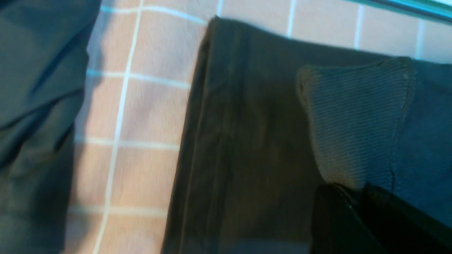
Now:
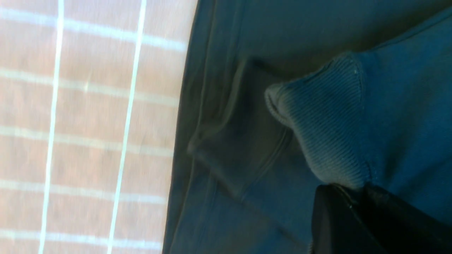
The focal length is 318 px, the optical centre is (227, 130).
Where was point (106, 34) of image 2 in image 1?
out of view
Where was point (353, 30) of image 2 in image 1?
out of view
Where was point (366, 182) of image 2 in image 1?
on the gripper
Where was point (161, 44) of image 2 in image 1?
out of view
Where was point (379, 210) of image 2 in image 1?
on the gripper
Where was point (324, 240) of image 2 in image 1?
on the gripper
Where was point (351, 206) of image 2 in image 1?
on the gripper
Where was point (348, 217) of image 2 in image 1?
on the gripper
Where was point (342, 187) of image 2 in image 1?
on the gripper
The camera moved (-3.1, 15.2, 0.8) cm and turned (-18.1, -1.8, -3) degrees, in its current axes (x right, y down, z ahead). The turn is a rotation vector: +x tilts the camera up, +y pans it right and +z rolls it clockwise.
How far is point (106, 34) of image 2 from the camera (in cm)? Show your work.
Same point in image 1: out of view, so can't triangulate
Depth by eye ≈ 20.1 cm
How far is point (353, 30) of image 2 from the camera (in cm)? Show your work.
Same point in image 1: out of view, so can't triangulate
Depth by eye ≈ 21.8 cm
